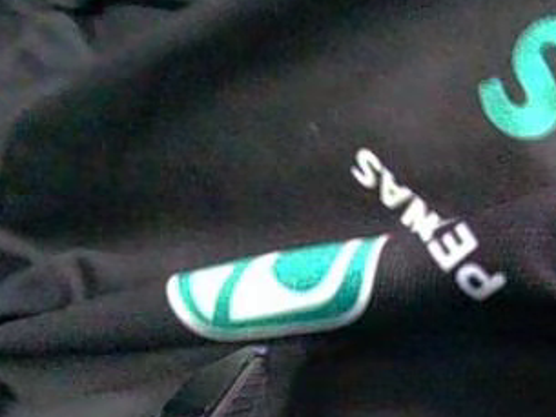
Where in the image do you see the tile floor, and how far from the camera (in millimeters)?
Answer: I don't see the tile floor anywhere in the frame.
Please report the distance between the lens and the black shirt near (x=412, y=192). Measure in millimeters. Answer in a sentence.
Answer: The camera is 130 mm from the black shirt near (x=412, y=192).
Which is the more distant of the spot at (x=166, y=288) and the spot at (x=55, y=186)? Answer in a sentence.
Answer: The spot at (x=55, y=186) is further.
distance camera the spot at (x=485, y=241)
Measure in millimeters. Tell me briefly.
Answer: Depth: 106 mm.
